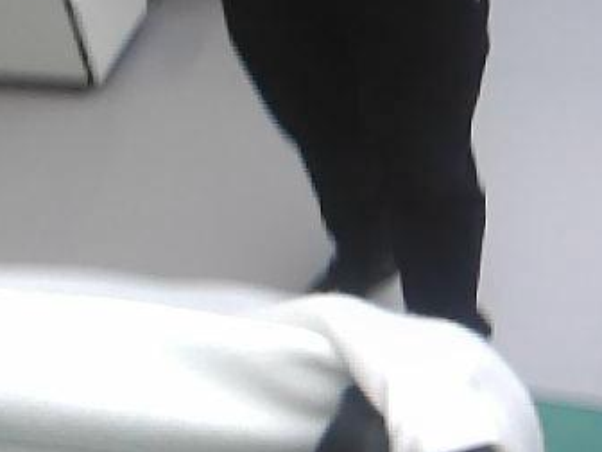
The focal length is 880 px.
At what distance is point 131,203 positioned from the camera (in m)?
1.823

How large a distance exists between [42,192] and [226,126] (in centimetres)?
40.7

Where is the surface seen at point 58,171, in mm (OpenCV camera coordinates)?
(-503, -115, 1922)

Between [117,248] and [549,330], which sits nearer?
[549,330]

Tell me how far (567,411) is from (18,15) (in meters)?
1.820

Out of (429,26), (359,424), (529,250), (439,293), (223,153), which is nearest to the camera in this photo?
(359,424)

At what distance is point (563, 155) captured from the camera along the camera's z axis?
1.685 metres

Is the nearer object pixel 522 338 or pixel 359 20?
pixel 359 20

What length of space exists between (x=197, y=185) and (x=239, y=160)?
10.8 centimetres

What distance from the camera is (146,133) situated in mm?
1992

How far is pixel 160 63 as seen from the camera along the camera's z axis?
2204 mm

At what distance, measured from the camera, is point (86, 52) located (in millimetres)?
2117

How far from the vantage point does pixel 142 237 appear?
1.744 meters

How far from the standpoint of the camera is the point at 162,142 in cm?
196.5

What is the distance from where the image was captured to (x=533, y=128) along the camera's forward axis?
5.749 feet

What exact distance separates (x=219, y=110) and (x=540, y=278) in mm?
894

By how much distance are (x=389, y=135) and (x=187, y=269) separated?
762 mm

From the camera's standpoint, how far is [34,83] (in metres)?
2.179

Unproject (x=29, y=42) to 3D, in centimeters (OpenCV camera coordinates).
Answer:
(-62.0, -42.4, 212.5)

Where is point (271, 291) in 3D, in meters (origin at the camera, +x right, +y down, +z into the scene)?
(-0.052, 0.118, 1.607)

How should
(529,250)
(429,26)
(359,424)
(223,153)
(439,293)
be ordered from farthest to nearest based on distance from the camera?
(223,153) → (529,250) → (439,293) → (429,26) → (359,424)

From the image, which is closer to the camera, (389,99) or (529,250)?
(389,99)

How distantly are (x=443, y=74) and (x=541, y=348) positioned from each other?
1.967ft
